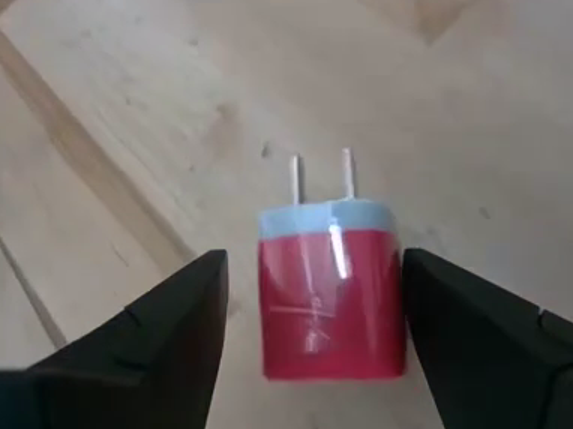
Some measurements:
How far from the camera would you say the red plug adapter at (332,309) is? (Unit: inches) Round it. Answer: Somewhere near 3 inches.
